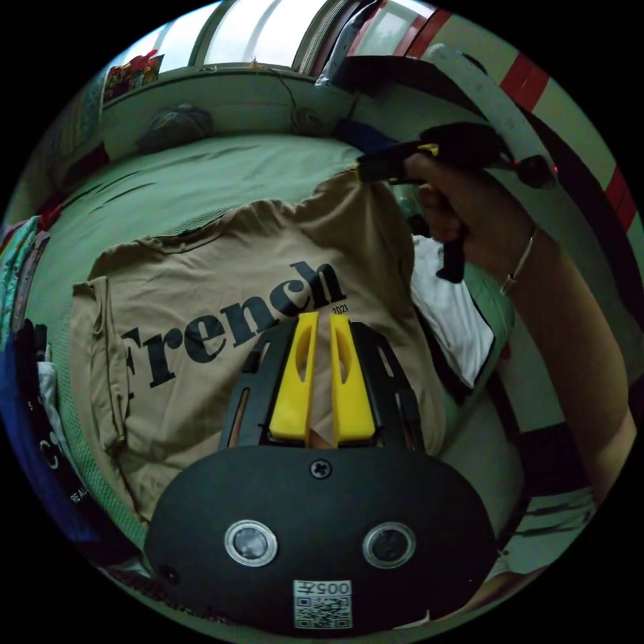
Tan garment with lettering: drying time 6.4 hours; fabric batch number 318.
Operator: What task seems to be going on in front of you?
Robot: A piece of clothing appears to be getting folded or spread out with hand-held grippers.
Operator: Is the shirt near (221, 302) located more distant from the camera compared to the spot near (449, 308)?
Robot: No
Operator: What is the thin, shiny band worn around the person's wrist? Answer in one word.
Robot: Bracelet
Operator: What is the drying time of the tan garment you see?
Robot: The tan garment's drying time is 6.4 hours.
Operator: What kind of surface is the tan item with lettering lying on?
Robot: It is lying on what looks like a bed with a green cover.
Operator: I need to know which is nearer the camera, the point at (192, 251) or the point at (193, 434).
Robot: The point at (193, 434)
